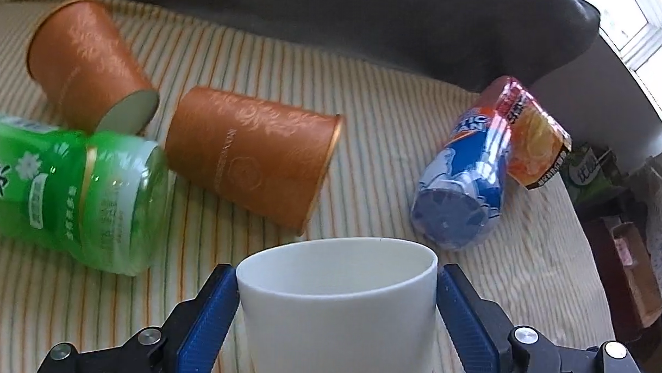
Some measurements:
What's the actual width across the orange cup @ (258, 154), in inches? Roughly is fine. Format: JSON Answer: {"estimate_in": 2}
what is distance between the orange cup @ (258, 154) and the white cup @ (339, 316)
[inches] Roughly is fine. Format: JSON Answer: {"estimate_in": 4}
